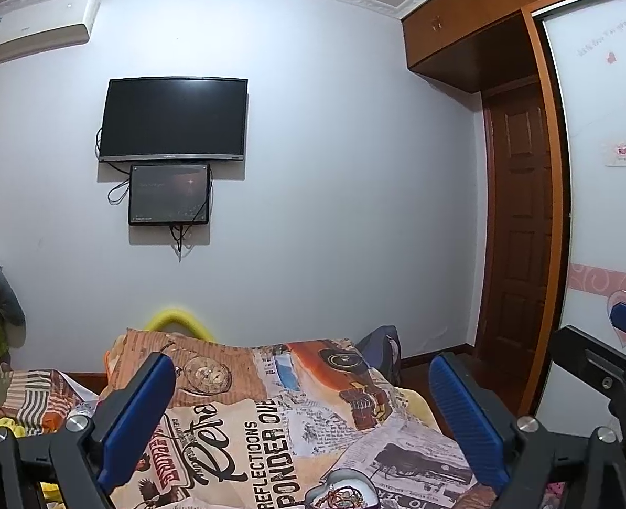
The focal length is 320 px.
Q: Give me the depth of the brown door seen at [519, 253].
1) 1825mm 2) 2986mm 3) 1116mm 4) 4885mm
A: 1
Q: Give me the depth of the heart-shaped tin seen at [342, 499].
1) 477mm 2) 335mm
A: 2
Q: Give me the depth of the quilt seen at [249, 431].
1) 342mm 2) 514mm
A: 2
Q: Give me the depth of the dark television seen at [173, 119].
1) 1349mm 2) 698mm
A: 1
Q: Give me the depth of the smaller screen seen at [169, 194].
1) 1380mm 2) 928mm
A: 1
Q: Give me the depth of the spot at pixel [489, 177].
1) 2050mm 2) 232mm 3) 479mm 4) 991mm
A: 1
